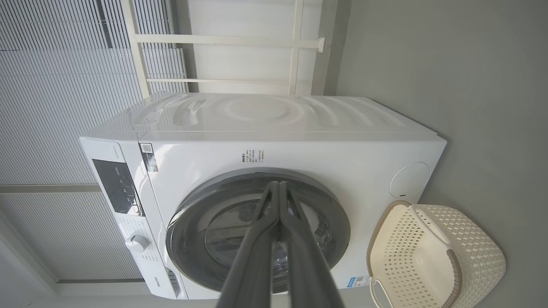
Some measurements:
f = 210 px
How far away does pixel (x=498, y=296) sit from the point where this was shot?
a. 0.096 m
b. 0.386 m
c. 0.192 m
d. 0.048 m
b.
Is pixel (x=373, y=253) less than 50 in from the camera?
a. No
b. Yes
b.
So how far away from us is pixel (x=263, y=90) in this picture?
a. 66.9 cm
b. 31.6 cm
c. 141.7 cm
c.
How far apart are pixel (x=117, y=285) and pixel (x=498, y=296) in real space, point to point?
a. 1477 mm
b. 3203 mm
b.
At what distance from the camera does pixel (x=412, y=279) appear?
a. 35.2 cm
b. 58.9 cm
b.
